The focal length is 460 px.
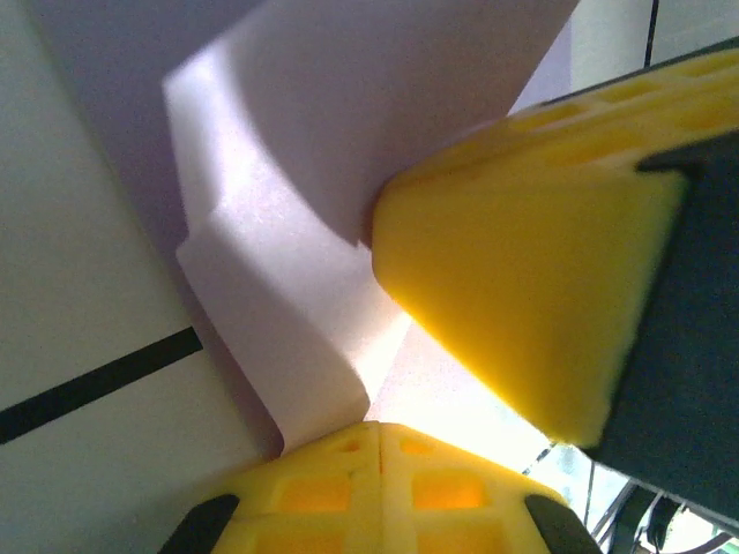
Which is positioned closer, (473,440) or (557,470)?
(473,440)

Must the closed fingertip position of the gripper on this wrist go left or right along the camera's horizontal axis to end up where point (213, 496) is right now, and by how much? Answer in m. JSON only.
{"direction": "left", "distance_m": 0.024}

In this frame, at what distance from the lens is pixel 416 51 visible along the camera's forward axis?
0.243ft

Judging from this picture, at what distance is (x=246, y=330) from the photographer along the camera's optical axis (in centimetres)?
6.8

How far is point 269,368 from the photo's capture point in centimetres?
7.3

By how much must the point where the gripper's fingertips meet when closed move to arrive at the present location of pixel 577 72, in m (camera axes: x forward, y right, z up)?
(0.013, 0.048, 0.083)

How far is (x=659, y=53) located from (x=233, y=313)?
0.468ft

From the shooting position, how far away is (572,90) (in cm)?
10.7

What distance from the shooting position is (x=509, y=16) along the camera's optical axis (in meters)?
0.086

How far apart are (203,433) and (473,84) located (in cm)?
7.6

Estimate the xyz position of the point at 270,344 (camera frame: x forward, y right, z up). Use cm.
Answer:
(7.1, -1.5, -1.0)

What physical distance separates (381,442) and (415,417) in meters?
0.024

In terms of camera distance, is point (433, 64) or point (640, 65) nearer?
point (433, 64)

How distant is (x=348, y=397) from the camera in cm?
8.6

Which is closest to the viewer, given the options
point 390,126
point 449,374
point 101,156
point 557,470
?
point 101,156

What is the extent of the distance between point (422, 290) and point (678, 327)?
3.1cm

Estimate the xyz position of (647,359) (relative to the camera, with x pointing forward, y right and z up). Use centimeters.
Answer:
(4.6, 2.9, -0.8)

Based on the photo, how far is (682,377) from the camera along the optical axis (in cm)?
4.5

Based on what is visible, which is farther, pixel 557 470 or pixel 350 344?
pixel 557 470

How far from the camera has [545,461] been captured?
16.3cm

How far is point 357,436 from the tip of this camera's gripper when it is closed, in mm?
12

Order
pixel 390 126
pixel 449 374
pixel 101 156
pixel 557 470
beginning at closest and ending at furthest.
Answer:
pixel 101 156
pixel 390 126
pixel 449 374
pixel 557 470

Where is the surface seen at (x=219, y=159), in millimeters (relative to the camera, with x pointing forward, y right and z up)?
(58, -19, 15)

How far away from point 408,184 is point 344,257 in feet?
0.058

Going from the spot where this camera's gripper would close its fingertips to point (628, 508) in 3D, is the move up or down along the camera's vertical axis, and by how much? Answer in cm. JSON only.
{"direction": "down", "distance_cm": 10.0}

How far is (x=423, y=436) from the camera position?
8.3 centimetres
